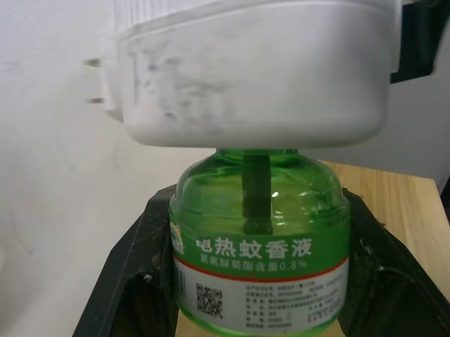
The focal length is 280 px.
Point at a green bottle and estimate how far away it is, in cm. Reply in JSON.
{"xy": [275, 247], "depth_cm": 5.5}
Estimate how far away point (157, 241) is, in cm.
6.3
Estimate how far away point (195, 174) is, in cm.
6.8
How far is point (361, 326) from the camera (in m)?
0.063
